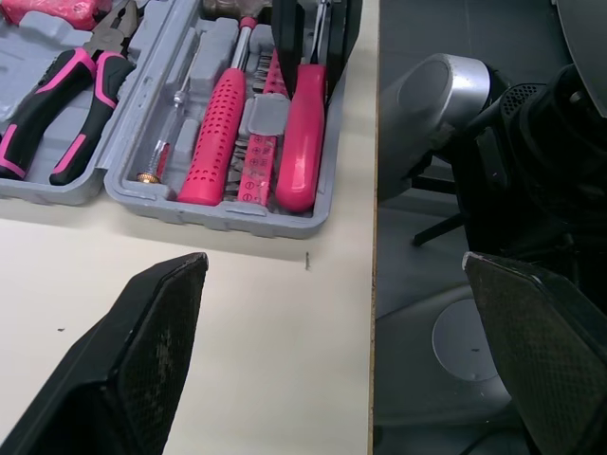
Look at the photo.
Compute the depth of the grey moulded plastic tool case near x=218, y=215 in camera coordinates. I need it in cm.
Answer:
18.6 cm
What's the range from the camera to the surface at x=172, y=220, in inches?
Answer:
7.9 in
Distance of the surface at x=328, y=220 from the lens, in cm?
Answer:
21.3 cm
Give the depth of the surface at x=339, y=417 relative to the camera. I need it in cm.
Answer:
17.0 cm
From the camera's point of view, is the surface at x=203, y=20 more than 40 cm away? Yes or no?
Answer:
no
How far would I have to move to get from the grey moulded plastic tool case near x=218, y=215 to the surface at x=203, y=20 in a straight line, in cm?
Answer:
16.7 cm
